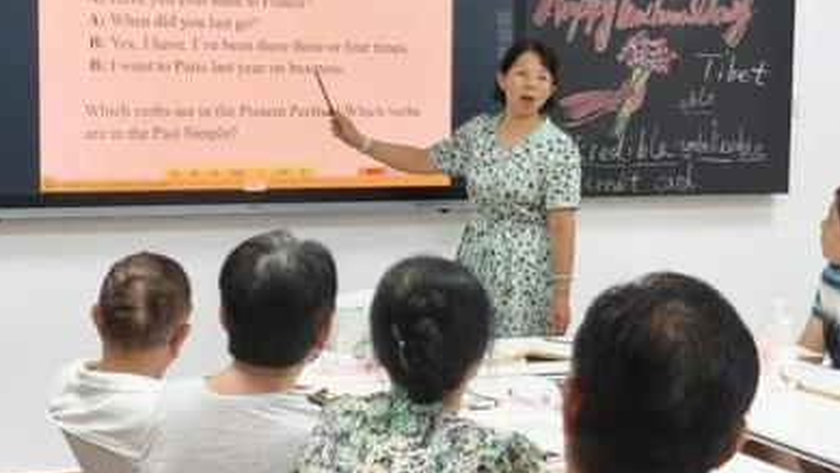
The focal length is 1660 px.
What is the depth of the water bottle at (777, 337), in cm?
407.4
